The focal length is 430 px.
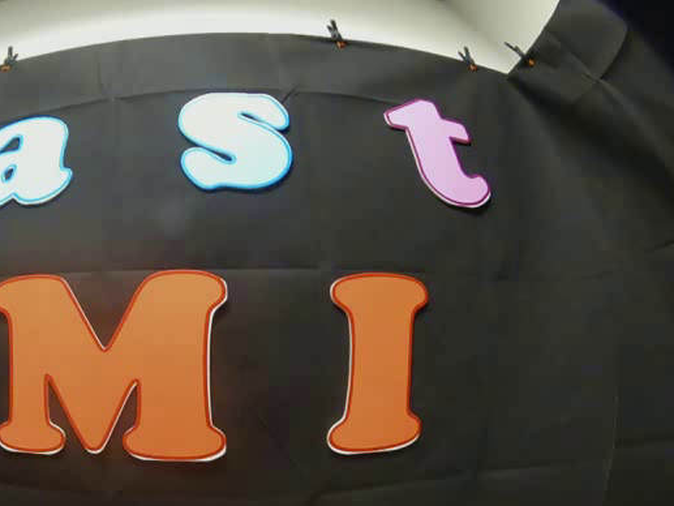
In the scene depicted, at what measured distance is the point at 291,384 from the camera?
1.778 ft

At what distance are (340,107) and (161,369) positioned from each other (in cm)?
59.9

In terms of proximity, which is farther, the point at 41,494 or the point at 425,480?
the point at 425,480

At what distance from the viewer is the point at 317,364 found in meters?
0.562

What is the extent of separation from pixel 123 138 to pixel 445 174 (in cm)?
55.9

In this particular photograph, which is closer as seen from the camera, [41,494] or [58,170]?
[41,494]

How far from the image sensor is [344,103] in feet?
2.466

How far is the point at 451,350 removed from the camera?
0.638m

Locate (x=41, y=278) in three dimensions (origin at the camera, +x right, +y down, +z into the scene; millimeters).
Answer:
(-409, 26, 477)

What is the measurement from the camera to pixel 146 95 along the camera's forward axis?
65.0 cm

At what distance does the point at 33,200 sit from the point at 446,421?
2.500ft

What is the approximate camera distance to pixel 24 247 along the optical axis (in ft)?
1.611

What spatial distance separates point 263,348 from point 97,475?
312 mm

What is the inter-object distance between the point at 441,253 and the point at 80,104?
675mm

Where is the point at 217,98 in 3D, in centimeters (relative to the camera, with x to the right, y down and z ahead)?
(-17.8, -31.7, 68.3)

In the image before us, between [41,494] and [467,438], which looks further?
[467,438]

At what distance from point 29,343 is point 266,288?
0.350 metres

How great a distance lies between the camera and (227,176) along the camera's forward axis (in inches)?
24.56

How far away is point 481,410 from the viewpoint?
62.7 cm

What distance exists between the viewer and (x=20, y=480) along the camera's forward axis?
0.372m

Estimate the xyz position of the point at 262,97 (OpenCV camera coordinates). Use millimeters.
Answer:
(-102, -320, 709)
